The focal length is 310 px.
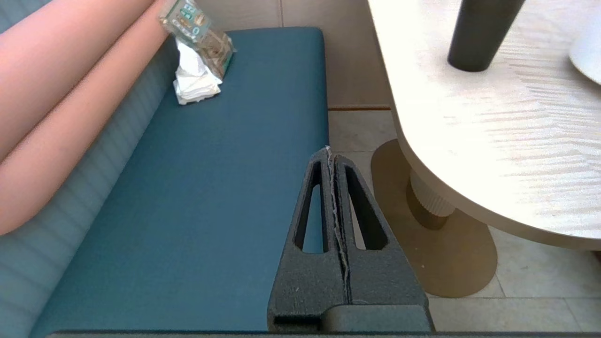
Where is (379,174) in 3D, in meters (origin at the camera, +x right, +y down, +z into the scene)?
(0.345, 0.014, 1.349)

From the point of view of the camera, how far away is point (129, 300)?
55.8cm

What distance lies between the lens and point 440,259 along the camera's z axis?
1062 millimetres

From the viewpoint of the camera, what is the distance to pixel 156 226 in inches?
26.06

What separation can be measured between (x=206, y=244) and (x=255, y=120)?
0.402 metres

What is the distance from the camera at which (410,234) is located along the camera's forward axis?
1.130 m

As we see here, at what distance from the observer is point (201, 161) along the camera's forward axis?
0.784 m

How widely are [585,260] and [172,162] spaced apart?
1.402m

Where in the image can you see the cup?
[478, 32]

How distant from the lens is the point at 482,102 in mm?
405

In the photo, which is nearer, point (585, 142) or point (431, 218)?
point (585, 142)

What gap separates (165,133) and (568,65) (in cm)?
89.5

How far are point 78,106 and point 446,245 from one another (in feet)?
3.779

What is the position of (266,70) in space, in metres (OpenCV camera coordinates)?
(-0.120, -0.357, 1.074)

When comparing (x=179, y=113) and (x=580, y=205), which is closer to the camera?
(x=580, y=205)

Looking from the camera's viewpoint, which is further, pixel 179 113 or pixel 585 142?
pixel 179 113

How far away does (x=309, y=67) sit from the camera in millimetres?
1076

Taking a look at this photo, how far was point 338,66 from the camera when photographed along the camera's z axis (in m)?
1.525
